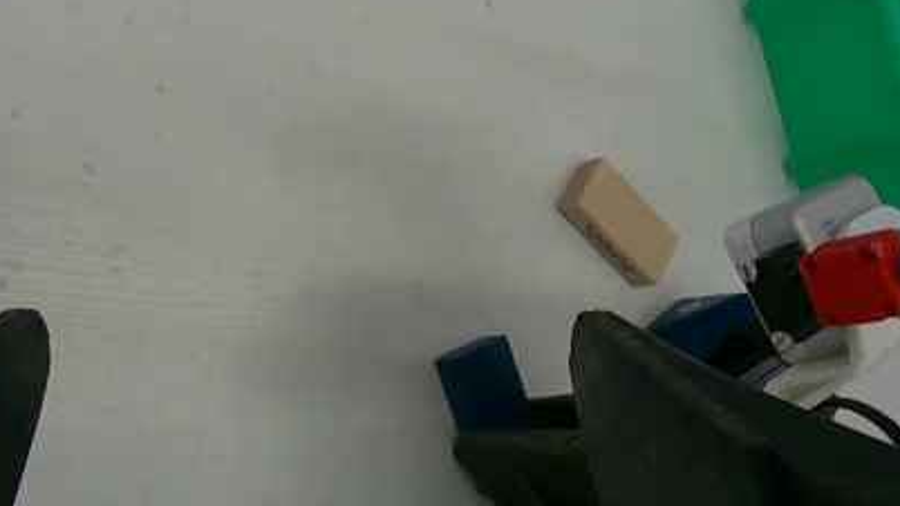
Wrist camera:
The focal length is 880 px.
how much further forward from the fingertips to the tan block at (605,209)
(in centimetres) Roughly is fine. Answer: 20
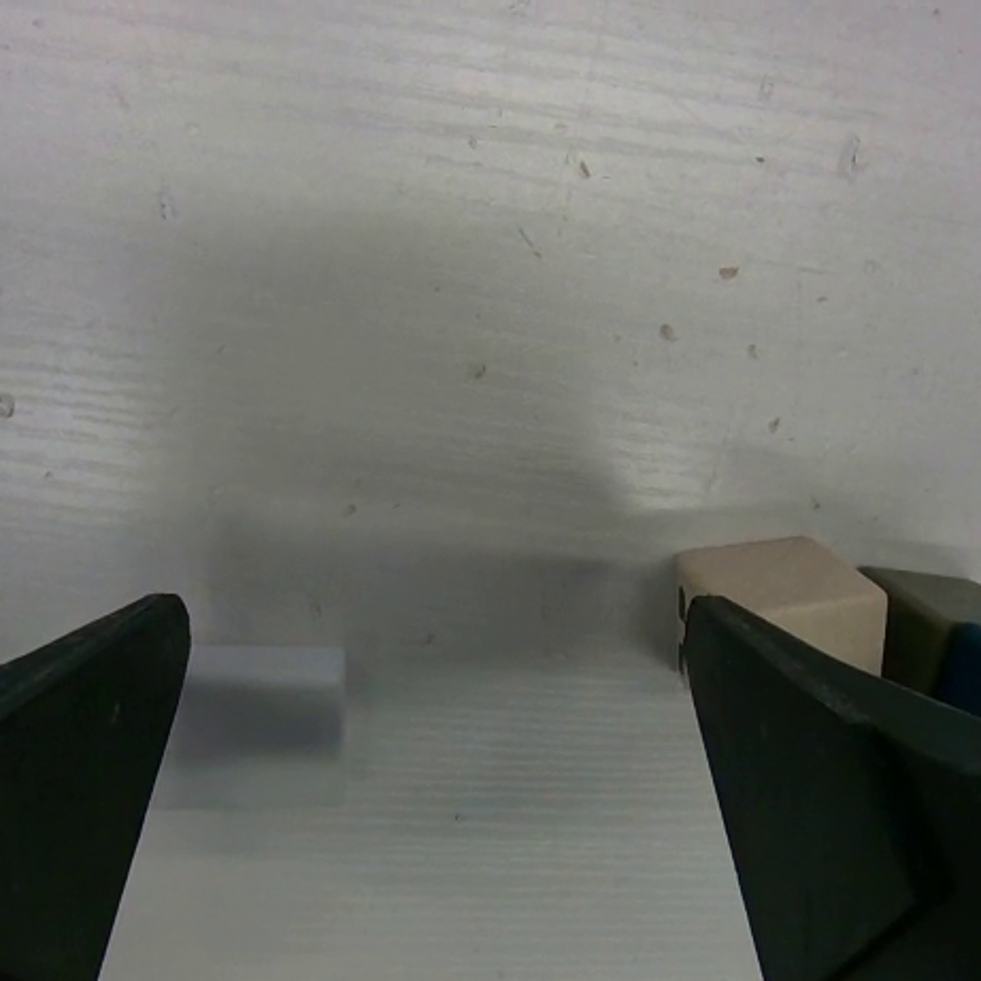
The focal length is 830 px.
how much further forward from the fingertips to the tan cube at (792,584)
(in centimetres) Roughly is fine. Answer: 1
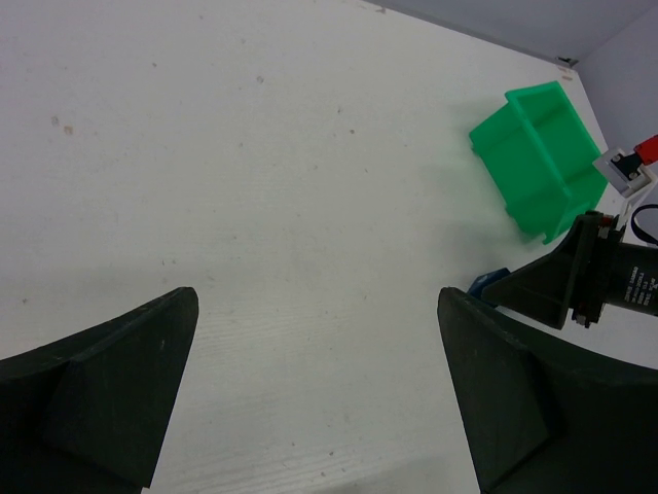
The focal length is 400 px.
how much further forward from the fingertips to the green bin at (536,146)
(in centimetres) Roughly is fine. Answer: 32
